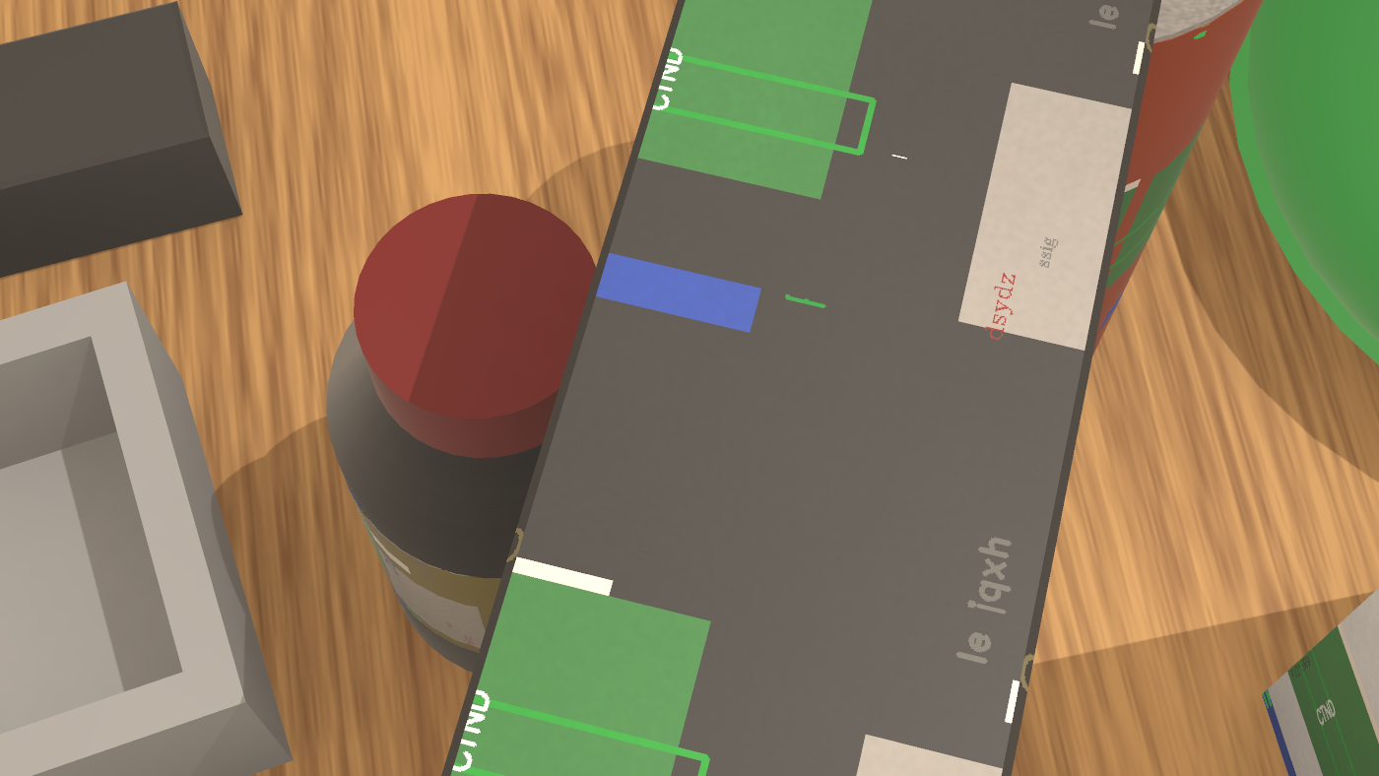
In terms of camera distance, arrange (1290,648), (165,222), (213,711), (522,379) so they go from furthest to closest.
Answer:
(165,222) > (1290,648) > (213,711) > (522,379)

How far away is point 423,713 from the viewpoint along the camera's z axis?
0.317 metres

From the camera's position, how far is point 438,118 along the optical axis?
35.9 cm

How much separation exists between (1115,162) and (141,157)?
200 millimetres

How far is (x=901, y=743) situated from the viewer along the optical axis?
150mm

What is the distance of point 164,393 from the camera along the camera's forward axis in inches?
12.01

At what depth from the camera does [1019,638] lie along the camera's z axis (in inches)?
6.04

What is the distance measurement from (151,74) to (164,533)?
0.083 meters

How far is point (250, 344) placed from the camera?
342mm

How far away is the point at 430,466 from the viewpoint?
9.91 inches

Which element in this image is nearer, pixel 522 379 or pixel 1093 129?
pixel 1093 129

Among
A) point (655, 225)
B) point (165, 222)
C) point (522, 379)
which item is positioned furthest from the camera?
point (165, 222)

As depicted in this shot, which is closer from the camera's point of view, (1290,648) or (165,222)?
(1290,648)

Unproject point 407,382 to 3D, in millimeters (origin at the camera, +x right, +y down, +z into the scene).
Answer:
(-33, -1, 238)

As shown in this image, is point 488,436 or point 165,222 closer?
point 488,436

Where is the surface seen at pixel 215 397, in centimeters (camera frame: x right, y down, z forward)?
(-8.0, 0.2, 33.8)

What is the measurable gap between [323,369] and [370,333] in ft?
0.335

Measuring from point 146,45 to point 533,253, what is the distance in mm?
118

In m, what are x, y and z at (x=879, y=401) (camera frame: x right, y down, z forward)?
(0.015, 0.001, 0.161)

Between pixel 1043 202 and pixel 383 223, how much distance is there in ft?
0.661

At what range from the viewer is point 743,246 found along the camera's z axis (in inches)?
6.54

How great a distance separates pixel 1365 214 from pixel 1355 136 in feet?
0.051

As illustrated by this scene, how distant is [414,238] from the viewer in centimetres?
24.6
